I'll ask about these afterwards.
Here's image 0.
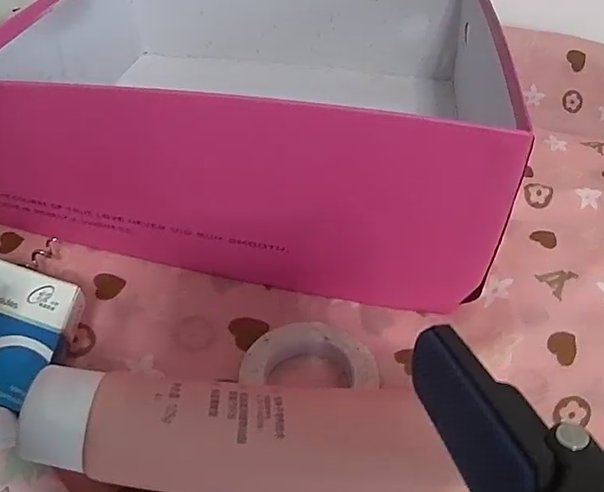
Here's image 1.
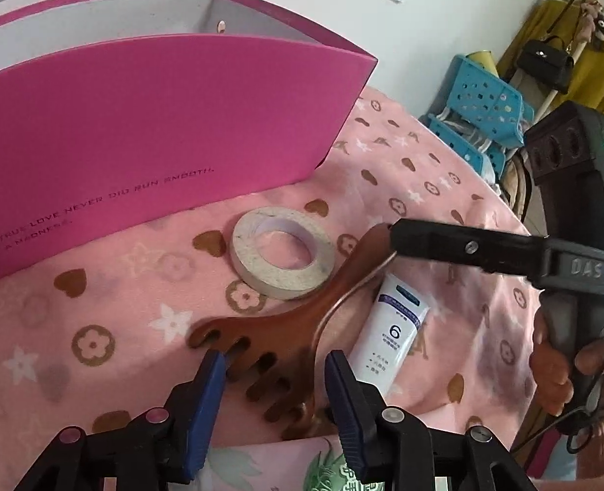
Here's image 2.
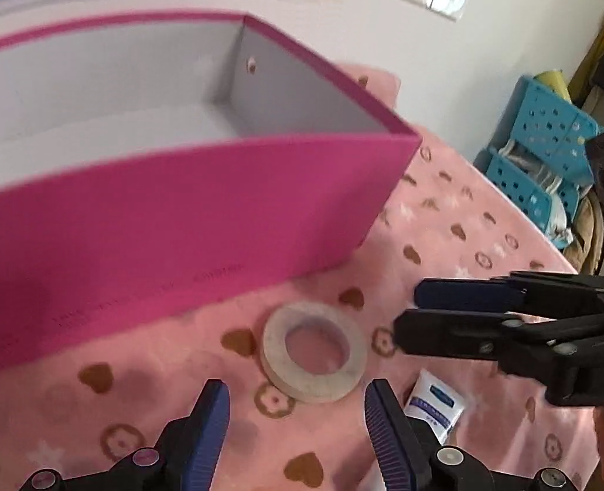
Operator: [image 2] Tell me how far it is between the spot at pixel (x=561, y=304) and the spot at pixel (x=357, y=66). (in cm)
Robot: 40.5
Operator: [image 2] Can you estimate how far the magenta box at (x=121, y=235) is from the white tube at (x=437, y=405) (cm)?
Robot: 17.6
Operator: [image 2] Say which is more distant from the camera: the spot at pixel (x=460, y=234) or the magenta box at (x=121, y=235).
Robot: spot at pixel (x=460, y=234)
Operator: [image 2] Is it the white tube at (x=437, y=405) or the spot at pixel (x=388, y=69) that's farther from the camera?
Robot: spot at pixel (x=388, y=69)
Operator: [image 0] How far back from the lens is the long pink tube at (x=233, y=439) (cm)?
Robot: 14.7
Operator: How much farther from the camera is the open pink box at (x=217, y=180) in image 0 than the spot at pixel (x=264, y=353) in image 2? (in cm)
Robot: 3.0
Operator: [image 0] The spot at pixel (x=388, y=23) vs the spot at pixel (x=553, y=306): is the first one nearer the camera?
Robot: No.
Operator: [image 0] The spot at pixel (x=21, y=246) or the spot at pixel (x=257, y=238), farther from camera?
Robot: spot at pixel (x=21, y=246)
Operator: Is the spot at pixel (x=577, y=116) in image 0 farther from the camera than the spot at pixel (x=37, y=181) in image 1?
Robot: Yes.
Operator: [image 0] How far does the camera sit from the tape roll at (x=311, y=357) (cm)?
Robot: 22.2
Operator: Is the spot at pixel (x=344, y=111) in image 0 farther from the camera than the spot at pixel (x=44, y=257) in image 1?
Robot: Yes.
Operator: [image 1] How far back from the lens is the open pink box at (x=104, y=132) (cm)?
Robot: 9.6
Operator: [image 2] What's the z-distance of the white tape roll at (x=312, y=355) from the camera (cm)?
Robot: 18.9
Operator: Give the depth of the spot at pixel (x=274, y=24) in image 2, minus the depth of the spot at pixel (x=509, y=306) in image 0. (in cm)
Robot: 12.0
